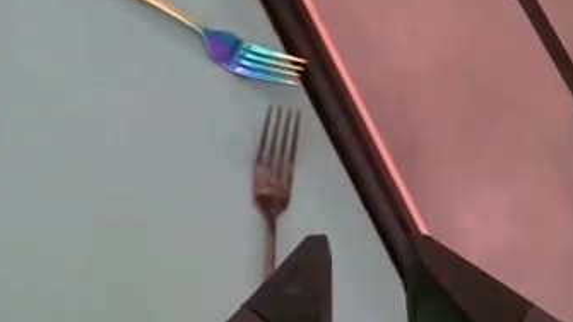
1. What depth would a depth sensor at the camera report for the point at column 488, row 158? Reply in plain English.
About 1.45 m.
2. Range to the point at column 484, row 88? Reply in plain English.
Maybe 1.51 m.
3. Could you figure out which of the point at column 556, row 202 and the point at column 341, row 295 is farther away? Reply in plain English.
That would be the point at column 556, row 202.
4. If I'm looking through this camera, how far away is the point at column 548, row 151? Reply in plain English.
Roughly 1.52 m from the viewpoint.
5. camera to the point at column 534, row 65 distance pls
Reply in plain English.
Approximately 1.59 m.
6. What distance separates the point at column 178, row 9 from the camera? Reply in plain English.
About 0.37 m.
